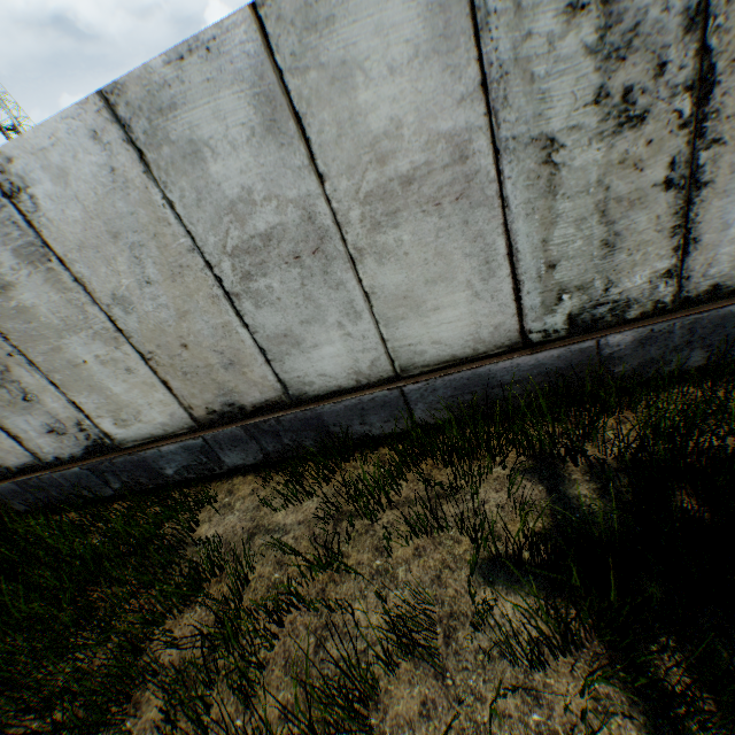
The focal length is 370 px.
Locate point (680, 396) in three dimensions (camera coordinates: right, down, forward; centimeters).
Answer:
(265, 25, 311)

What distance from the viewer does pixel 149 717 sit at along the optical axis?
2820mm

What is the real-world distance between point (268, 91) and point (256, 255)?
44.7 inches

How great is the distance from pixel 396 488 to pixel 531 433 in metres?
1.35

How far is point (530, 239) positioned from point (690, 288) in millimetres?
1434

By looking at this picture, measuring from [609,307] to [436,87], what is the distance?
7.26ft

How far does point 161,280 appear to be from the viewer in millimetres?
3273

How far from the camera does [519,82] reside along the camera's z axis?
2338mm

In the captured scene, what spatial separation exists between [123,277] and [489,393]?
3.60 metres

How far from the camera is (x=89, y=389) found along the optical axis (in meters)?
4.07

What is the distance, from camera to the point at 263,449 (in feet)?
14.4

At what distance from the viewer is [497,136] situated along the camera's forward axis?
8.23 ft

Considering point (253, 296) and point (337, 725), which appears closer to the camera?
point (337, 725)

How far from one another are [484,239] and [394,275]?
76cm

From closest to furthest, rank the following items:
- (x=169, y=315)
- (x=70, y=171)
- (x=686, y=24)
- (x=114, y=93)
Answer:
(x=686, y=24), (x=114, y=93), (x=70, y=171), (x=169, y=315)

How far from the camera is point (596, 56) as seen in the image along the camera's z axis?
225 cm

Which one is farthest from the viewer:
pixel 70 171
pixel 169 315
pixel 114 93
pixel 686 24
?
pixel 169 315

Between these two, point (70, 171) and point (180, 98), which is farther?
point (70, 171)

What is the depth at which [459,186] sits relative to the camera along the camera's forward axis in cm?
270

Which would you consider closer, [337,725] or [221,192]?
[337,725]

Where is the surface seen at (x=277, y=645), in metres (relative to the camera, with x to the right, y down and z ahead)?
(-0.71, 2.21, 2.91)

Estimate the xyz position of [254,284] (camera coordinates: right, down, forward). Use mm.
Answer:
(-996, -733, 3236)

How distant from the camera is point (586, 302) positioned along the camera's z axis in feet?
10.3
